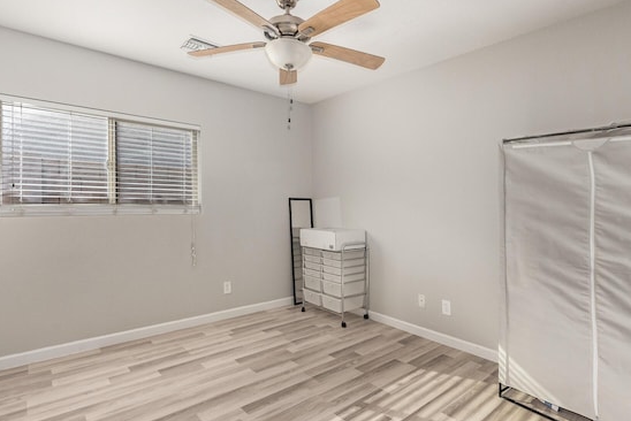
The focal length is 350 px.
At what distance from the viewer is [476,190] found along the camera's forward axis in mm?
2874

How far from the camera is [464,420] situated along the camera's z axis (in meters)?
2.01

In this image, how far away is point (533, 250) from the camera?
2.11 m

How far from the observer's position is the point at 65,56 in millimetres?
2745

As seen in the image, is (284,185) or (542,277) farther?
(284,185)

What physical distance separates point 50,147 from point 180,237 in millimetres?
1274

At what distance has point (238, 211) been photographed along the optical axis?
150 inches

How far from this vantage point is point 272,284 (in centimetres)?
410

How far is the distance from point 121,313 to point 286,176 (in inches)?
87.2

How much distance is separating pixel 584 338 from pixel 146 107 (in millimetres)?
3628

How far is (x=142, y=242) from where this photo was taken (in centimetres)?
316

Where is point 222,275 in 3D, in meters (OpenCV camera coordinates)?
(-0.98, 0.68, 3.68)

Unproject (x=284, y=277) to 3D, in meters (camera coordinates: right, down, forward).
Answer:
(-0.37, 0.81, 4.21)

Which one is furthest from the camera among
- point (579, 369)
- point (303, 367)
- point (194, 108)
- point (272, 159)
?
point (272, 159)

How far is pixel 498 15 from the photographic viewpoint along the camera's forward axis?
237 centimetres

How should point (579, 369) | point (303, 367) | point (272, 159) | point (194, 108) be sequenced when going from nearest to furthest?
point (579, 369), point (303, 367), point (194, 108), point (272, 159)

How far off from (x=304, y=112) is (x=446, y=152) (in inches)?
78.7

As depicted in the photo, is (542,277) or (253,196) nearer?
(542,277)

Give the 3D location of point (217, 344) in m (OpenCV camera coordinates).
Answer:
(-0.86, 1.17, 3.05)

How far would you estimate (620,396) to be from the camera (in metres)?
1.79

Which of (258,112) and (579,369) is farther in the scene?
(258,112)

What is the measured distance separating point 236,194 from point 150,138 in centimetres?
101

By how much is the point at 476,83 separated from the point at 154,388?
331 cm
